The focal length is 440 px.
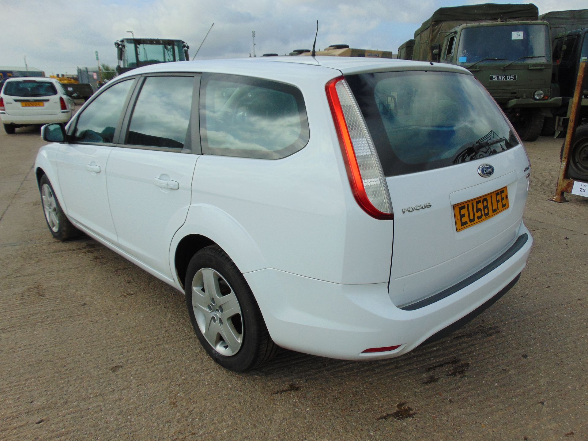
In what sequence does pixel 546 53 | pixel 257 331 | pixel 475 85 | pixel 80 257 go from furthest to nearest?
pixel 546 53 > pixel 80 257 > pixel 475 85 > pixel 257 331

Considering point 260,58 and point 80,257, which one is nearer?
point 260,58

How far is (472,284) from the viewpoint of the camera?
2.06 metres

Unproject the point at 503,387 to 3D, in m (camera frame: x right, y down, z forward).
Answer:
(1.07, 0.85, 2.26)

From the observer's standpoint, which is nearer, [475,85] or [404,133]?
[404,133]

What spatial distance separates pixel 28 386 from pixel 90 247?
2.13 m

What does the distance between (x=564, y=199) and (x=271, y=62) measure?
4.93 metres

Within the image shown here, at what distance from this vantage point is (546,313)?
116 inches

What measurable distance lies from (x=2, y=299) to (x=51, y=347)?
3.05ft

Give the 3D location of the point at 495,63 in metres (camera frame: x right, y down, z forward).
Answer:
(4.23, -3.29, 9.28)

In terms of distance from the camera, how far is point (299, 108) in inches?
74.5

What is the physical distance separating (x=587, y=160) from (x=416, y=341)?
5.28 metres

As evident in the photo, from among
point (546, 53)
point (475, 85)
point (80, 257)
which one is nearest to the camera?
point (475, 85)

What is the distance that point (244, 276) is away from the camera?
2020 millimetres

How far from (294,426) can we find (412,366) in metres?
0.79

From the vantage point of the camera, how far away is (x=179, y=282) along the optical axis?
8.45 ft

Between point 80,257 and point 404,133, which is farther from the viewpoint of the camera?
point 80,257

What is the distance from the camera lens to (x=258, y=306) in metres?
2.04

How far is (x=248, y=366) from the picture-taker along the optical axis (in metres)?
2.21

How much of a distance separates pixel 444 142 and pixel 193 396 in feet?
5.67

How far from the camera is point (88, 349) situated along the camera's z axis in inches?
102

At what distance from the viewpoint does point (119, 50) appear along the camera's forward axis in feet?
45.5

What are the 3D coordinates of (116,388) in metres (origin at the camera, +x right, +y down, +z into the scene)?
(-0.91, 0.86, 2.28)
